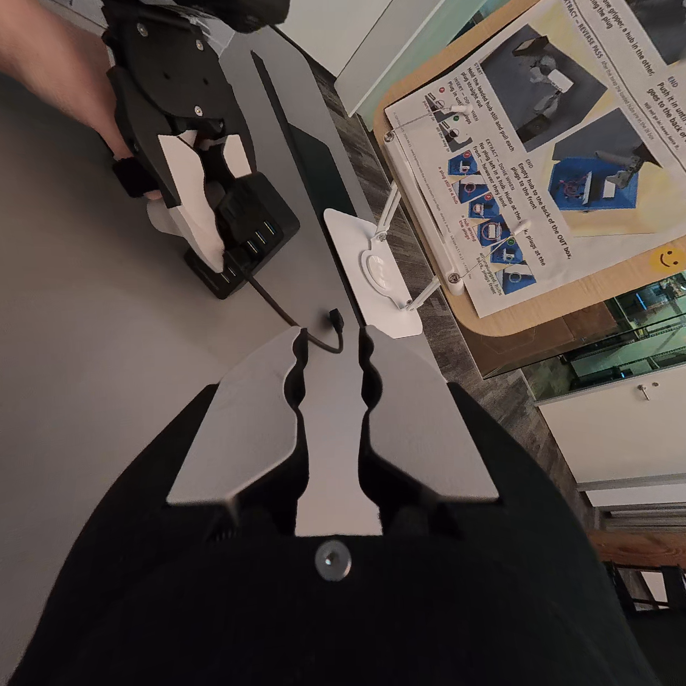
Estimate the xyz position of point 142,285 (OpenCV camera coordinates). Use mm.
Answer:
(-158, -45, 237)

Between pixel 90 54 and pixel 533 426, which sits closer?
pixel 90 54

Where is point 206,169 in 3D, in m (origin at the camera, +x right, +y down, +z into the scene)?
(-0.108, -0.137, 0.241)

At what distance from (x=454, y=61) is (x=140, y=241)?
401 millimetres

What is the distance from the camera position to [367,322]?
1.419 feet

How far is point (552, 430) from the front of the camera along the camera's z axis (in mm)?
3478

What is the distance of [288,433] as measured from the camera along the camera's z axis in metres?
0.077

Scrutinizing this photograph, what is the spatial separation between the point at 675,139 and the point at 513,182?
0.126 meters

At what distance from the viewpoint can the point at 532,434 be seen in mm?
3025

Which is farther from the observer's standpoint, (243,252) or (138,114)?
(243,252)

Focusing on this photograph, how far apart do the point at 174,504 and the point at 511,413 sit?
3.271 metres

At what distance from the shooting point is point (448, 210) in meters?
0.349

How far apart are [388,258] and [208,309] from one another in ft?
1.231

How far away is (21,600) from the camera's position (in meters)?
0.140

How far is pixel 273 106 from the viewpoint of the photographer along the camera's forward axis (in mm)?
490

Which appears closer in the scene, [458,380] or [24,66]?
[24,66]

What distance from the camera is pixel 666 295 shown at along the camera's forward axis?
4.387 metres

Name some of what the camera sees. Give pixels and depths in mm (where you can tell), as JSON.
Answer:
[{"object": "instruction sheet", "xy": [544, 162], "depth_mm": 322}, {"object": "cable", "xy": [273, 304]}, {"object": "hub", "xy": [277, 217], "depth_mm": 216}, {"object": "free plug", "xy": [336, 317], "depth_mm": 360}]
